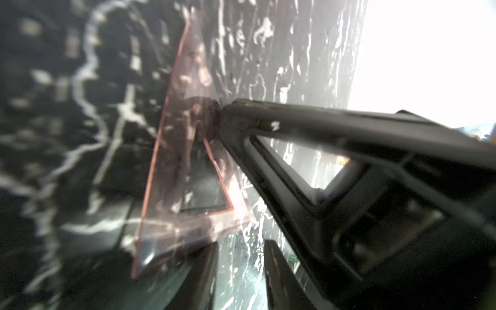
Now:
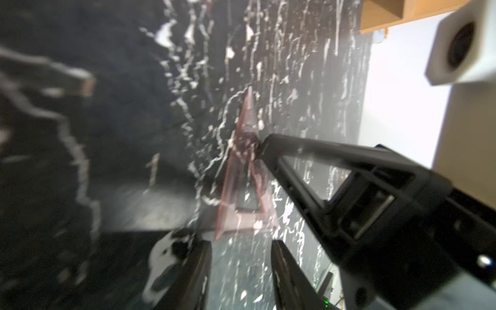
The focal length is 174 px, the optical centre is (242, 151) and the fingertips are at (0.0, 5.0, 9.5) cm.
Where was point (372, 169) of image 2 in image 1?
[401, 160]
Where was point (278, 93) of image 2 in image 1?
[237, 20]
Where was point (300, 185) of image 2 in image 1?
[276, 176]
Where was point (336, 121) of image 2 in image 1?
[328, 76]
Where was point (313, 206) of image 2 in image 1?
[295, 207]
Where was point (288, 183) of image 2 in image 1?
[259, 176]
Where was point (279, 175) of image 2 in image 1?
[245, 166]
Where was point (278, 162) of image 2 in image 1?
[244, 145]
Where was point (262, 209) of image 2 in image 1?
[226, 204]
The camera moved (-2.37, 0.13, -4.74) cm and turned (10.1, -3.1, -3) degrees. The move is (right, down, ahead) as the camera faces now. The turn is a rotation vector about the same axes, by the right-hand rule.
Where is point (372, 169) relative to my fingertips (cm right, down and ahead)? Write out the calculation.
Same point in image 1: (401, 160)
Lens distortion: small
Without the rotation = (401, 160) rotated by (-10.1, 3.1, 3) degrees = (423, 202)
Shift in x = 423 - 372 = 51 px
Pixels from centre = 423 - 242 = 181 px
Depth = (focal length * move right - pixels from centre * move ahead) / shift = (174 * (-2.37) - 181 * (-4.74)) / 51 = (-412.38 - (-857.94)) / 51 = 445.56 / 51 = 8.7 cm
Right of the camera = (x - centre x) * depth / focal length = (372 - 242) * 8.7 / 174 = 6.5 cm
Down from the camera = (y - centre y) * depth / focal length = (169 - 151) * 8.7 / 174 = 0.9 cm
Offset = (right, down, depth) - fingertips = (6.5, 0.9, 8.7) - (0.0, 5.0, 9.5) = (6.5, -4.1, -0.8) cm
Between the fingers? no
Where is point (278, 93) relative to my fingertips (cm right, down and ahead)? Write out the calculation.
Same point in image 1: (237, 20)
Lens distortion: small
Without the rotation = (237, 20) rotated by (-10.1, 3.1, 3) degrees = (252, 63)
Shift in y = 63 - 93 = -30 px
Pixels from centre = 63 - 151 = -88 px
Depth = (focal length * move down - pixels from centre * move ahead) / shift = (174 * 0.13 - (-88) * (-4.74)) / (-30) = (22.62 - 417.12) / (-30) = -394.5 / (-30) = 13.2 cm
Right of the camera ≈ 2.8 cm
Down from the camera ≈ -4.1 cm
Offset = (right, down, depth) - fingertips = (2.8, -4.1, 13.2) - (0.0, 5.0, 9.5) = (2.8, -9.1, 3.7) cm
Between the fingers? no
